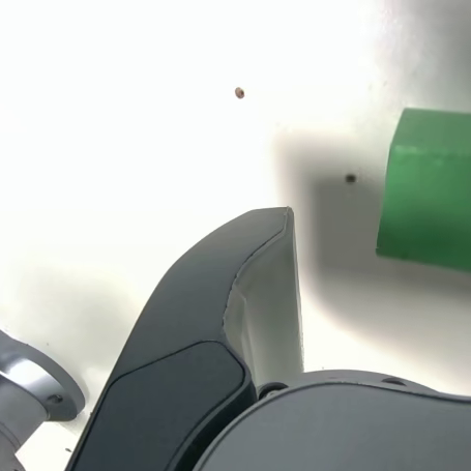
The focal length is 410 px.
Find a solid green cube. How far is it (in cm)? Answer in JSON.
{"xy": [461, 171], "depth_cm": 11.7}
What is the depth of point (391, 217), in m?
0.132
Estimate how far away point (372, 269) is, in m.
0.196
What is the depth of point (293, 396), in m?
0.061
